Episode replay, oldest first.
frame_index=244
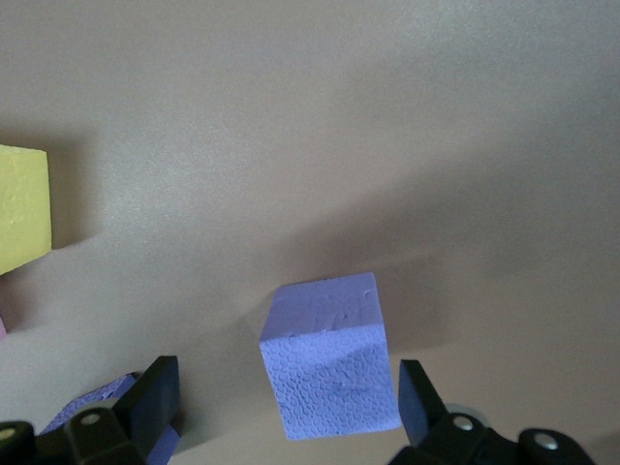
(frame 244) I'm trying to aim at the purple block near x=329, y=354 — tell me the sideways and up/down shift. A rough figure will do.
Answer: Right: 2 centimetres, up: 1 centimetre.
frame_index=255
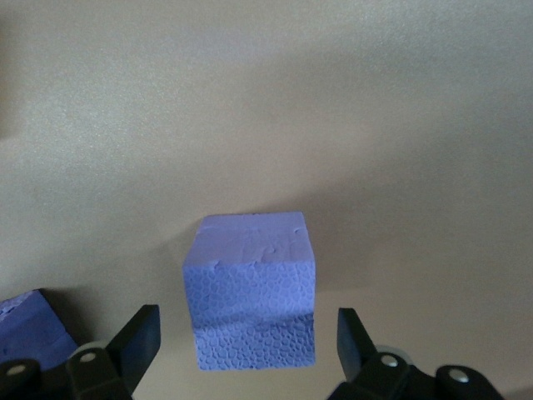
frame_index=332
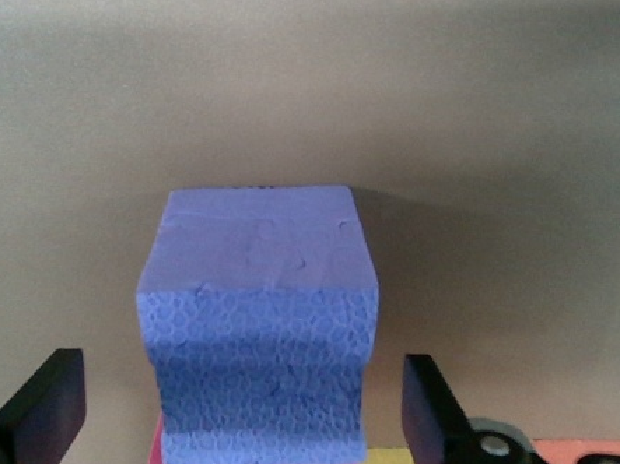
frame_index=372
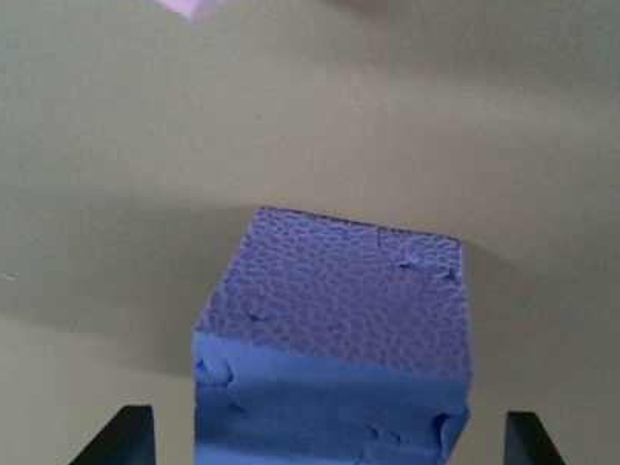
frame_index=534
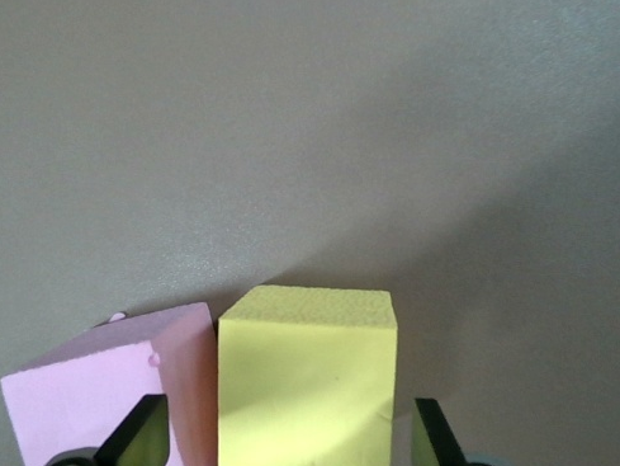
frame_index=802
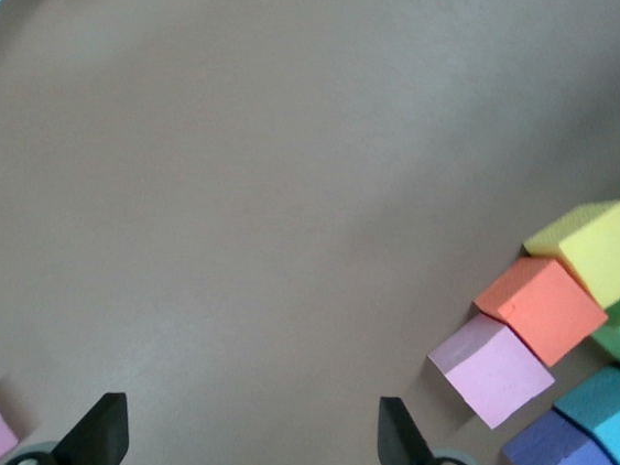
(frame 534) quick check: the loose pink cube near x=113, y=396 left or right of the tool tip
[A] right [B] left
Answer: B
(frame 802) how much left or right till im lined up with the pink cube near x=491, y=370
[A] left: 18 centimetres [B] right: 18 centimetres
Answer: B
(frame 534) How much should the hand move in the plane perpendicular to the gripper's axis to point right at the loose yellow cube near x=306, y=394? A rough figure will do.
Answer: Right: 1 centimetre, up: 1 centimetre.
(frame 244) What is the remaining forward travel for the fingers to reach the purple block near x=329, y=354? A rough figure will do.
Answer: 1 centimetre.
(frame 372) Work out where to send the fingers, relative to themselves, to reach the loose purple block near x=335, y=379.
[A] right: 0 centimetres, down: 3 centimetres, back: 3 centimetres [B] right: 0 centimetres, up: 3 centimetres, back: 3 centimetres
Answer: B
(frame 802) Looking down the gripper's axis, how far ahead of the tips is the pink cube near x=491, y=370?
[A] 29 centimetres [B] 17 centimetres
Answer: B
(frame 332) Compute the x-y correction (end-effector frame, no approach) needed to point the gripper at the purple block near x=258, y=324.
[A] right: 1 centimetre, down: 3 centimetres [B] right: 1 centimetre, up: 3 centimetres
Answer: B
